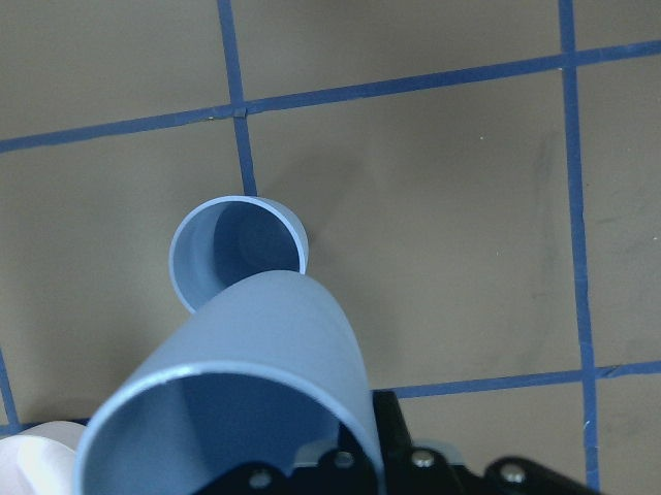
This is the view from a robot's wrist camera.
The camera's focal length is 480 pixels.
camera to pixel (37, 78) distance pls
Reply in plain English. The camera is separated from pixel (37, 78) by 0.366 m.
Quick one: depth of pixel (172, 96)? Reply in plain English. The camera sees pixel (172, 96) at a depth of 0.362 m.
I'd like the distance from the camera to pixel (500, 382). Reply in plain English. Relative to the camera, pixel (500, 382) sits at a depth of 0.381 m.
I want to know how far pixel (412, 272) is from the camera. Reply in plain English. The depth at pixel (412, 272) is 0.371 m.
